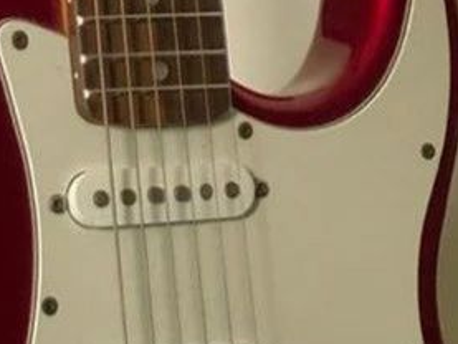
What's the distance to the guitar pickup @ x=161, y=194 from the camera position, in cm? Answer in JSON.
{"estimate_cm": 91.3}
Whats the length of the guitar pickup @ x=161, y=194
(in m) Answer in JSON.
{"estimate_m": 0.072}
